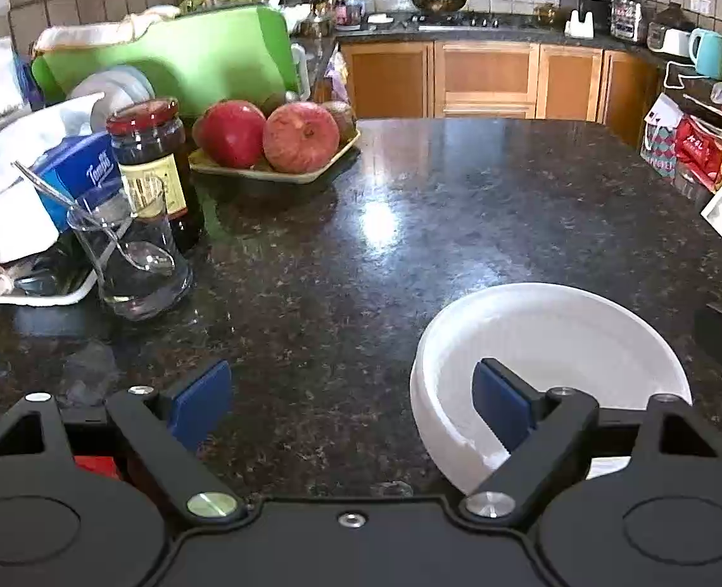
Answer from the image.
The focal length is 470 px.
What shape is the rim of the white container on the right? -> Its rim is round.
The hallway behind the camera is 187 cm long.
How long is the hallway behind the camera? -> 187 cm
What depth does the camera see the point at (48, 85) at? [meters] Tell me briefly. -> 0.555 m.
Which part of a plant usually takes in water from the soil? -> The roots
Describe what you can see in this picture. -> A black gripper with blue pads reaches over a dark, shiny countertop in a kitchen, with a white bowl on the right. On the left are a glass with a spoon in it, a dark jar with a red lid, a blue package and a tray of reddish fruit. Wooden cabinets and another counter are in the background.
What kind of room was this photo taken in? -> It was taken in a kitchen.
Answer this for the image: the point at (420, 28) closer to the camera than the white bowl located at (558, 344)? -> No
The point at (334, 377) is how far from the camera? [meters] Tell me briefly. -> Looks like 0.281 m.
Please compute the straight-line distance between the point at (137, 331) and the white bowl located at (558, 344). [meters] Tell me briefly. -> 0.280 m or so.
